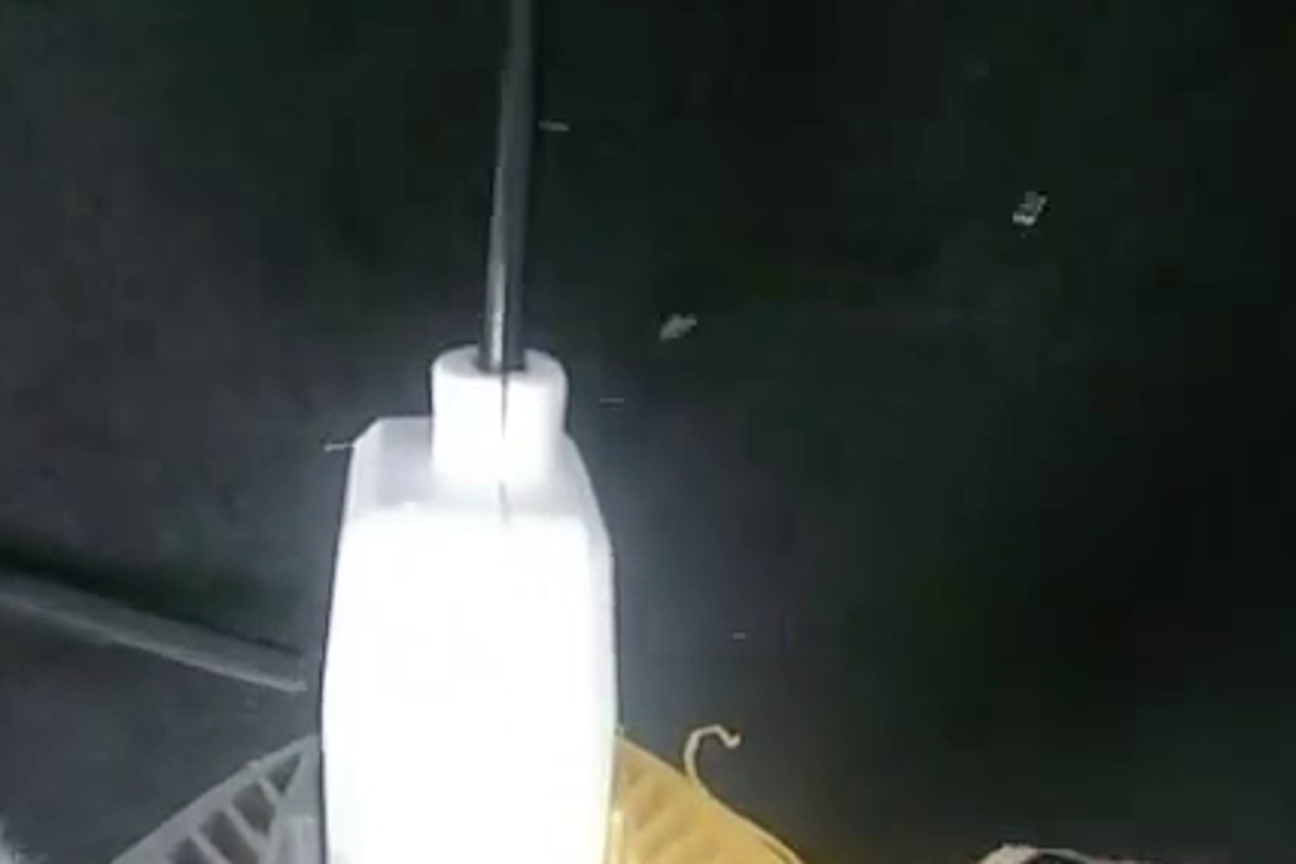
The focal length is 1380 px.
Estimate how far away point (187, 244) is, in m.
0.148
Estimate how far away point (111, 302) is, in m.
0.150
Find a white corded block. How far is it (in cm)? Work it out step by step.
Location: (473, 652)
Opposite edges: (324, 717), (616, 717)
Apparent span = 616 − 324 = 292 px
Real span ≈ 2.4 cm
Depth = focal length × real span ÷ apparent span = 1380 × 2.4 ÷ 292 = 11.3 cm
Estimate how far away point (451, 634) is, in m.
0.110
